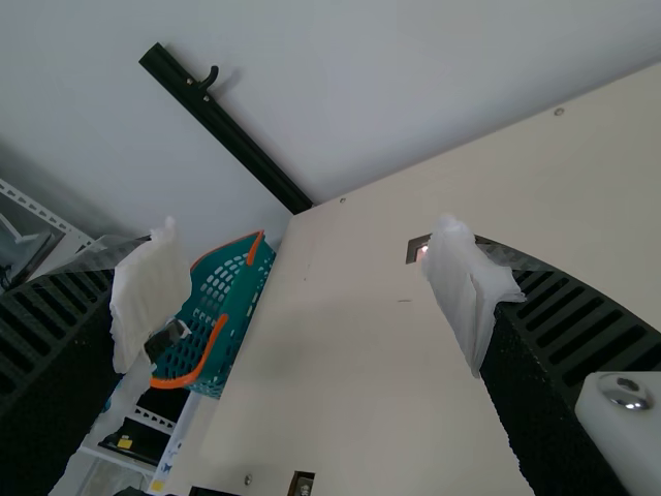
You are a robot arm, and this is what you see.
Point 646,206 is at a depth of 17.9 inches.
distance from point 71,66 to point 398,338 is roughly 35.3 inches
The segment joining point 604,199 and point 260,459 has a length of 22.9 inches.
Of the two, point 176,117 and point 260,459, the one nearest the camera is point 260,459.
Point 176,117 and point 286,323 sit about 21.2 inches from each other.
